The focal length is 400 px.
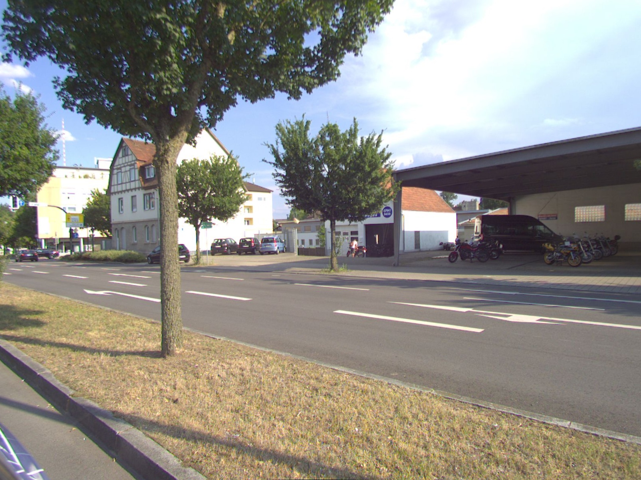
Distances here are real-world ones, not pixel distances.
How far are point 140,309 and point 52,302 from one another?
2.50 metres

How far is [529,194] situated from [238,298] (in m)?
27.8

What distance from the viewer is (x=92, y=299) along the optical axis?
10895 mm

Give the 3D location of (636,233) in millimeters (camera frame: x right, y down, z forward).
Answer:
(23368, -497, 29587)

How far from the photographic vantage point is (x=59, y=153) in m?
12.7

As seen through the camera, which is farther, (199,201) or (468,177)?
(199,201)

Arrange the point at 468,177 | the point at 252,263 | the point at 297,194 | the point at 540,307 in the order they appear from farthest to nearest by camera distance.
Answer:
the point at 252,263, the point at 468,177, the point at 297,194, the point at 540,307

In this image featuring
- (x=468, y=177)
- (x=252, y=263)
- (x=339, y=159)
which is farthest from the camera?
(x=252, y=263)

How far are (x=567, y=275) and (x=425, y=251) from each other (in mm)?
20002

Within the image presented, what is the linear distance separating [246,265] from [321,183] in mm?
9464

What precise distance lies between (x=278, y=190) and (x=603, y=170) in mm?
17491

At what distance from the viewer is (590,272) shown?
15406mm

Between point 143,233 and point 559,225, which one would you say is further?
point 143,233

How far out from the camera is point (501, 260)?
23.3 meters

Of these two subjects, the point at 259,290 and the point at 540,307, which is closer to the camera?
the point at 540,307

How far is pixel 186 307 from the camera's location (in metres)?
9.42

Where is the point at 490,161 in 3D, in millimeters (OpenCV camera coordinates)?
(7522, -3351, 17617)

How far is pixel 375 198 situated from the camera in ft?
63.8

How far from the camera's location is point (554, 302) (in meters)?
9.31

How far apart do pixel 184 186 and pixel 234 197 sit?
10.7 feet

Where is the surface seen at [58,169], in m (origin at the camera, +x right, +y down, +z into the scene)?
(-8.40, -2.20, 12.78)

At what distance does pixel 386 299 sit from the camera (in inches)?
406

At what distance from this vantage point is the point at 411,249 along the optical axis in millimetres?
32860
